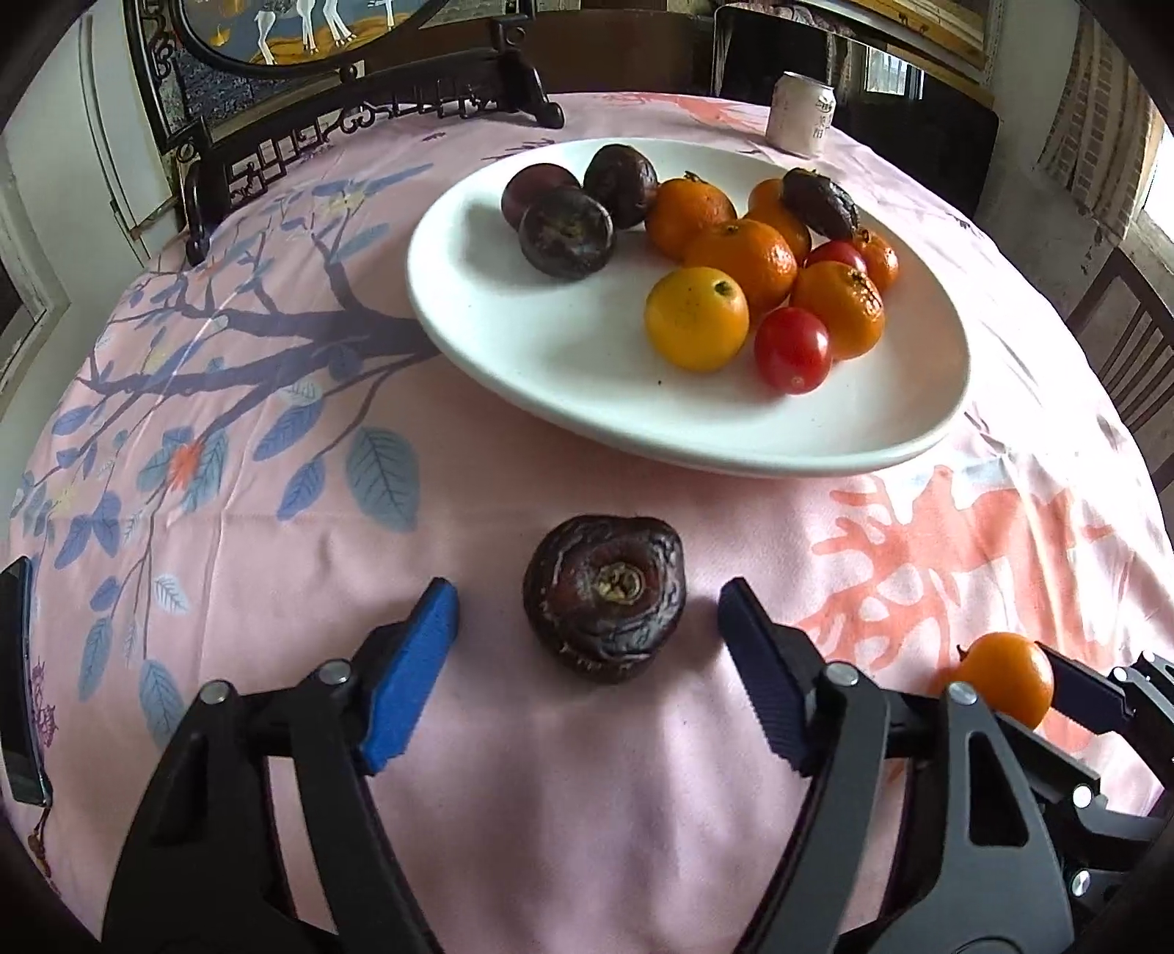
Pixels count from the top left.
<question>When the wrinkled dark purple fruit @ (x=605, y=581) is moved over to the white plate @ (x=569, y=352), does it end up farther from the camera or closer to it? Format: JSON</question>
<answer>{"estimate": "farther"}</answer>
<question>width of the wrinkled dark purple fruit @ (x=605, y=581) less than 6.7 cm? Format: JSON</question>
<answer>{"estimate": true}</answer>
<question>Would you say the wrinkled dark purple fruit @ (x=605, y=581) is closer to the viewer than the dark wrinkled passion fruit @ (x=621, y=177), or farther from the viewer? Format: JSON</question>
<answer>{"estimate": "closer"}</answer>
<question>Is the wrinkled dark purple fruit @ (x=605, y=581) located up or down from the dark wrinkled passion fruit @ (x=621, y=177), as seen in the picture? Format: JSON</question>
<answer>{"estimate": "down"}</answer>
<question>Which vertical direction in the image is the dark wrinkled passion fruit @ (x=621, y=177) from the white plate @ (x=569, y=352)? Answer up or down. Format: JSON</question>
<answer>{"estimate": "up"}</answer>
